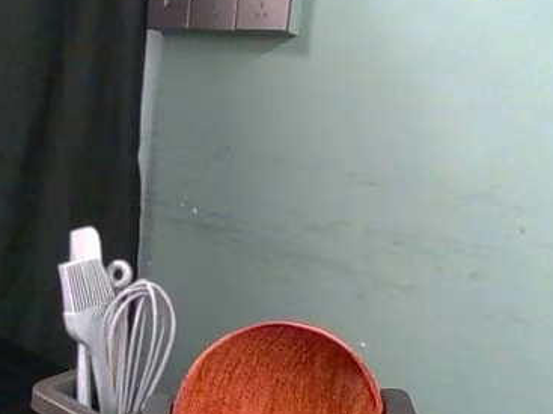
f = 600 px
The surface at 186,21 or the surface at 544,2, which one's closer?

surface at 544,2

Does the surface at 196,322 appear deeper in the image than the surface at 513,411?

Yep.

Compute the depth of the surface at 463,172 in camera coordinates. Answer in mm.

790

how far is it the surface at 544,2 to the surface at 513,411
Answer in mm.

514

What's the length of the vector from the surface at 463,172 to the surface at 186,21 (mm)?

478

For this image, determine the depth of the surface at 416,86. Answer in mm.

809

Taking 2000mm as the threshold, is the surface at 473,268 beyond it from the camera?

Nope.

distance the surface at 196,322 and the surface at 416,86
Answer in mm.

528

